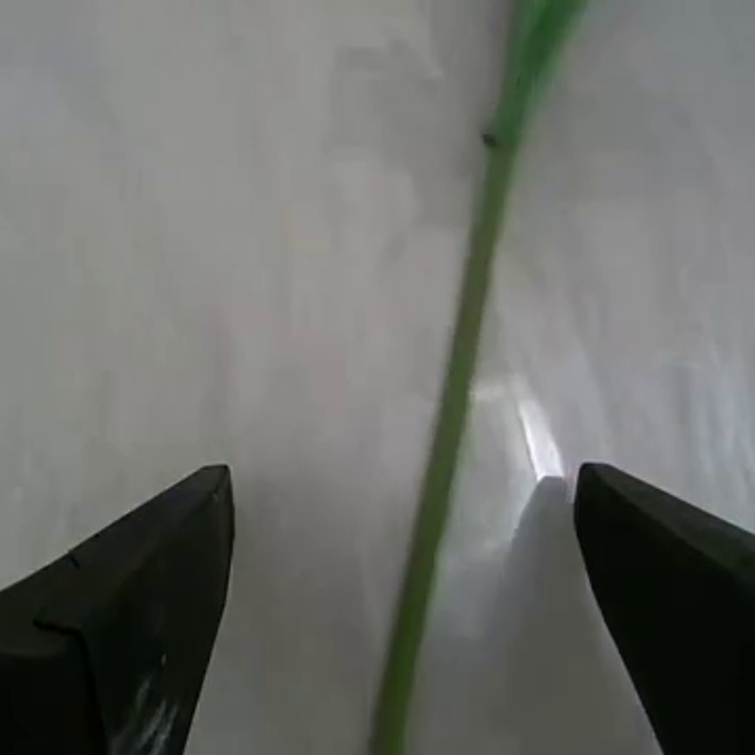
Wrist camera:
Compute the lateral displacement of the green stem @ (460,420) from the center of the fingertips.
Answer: right: 0.011 metres
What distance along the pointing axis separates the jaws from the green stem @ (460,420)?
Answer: about 0.016 metres
